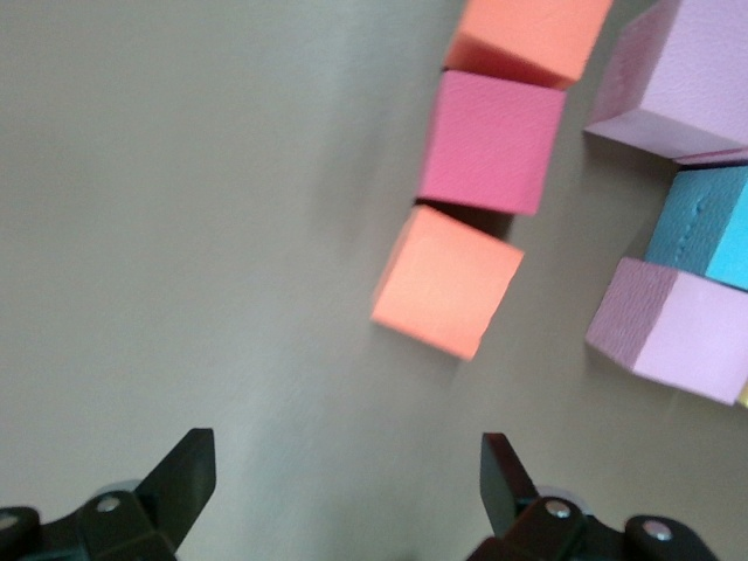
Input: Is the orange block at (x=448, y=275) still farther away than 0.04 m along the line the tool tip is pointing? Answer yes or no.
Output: Yes
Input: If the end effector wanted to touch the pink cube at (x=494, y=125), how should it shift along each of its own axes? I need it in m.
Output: 0.067 m right, 0.134 m up, 0.067 m forward
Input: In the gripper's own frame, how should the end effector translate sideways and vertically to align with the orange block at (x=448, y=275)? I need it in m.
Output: 0.046 m right, 0.061 m up
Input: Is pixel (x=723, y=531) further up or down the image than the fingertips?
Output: Down
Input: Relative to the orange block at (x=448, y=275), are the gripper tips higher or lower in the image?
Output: Lower
